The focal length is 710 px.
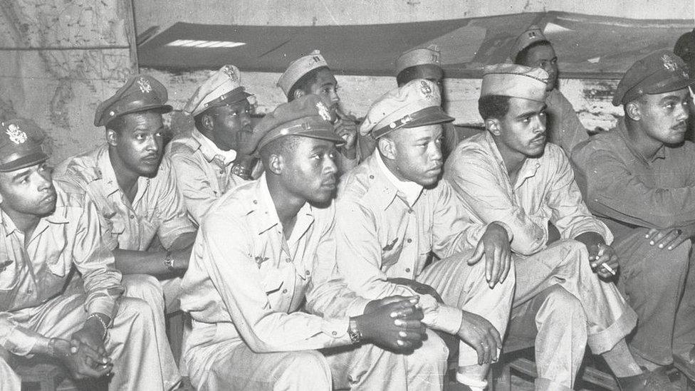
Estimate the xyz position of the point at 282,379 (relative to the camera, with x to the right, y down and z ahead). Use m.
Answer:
(-0.23, 0.65, 2.50)

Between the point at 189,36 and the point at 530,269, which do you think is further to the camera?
the point at 189,36

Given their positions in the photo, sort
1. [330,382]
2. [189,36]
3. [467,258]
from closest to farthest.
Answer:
[330,382]
[467,258]
[189,36]

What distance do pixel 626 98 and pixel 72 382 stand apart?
3.12 m

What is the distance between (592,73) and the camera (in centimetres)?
521

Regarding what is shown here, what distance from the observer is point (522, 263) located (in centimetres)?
333

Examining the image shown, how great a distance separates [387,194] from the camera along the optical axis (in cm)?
325

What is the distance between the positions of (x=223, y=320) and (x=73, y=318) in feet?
2.41

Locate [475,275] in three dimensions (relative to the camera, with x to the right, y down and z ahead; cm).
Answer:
(55, 35, 308)

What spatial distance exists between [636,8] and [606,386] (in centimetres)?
346

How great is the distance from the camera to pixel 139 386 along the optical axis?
3.00 meters

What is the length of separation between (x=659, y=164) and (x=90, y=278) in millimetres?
3021

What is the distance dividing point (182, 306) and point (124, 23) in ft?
12.5

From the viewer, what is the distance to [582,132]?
4.75 metres

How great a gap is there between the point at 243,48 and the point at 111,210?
136 inches

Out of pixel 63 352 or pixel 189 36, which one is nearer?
pixel 63 352

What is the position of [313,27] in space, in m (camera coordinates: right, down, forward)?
(-0.33, -1.62, 6.84)

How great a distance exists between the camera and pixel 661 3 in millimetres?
5469

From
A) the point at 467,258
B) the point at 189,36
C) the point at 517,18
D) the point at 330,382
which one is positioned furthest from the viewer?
the point at 189,36

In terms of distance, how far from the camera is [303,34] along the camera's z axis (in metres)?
6.77

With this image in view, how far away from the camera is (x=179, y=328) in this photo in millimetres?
3941

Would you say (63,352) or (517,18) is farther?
(517,18)

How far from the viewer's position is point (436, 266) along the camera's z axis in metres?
3.31
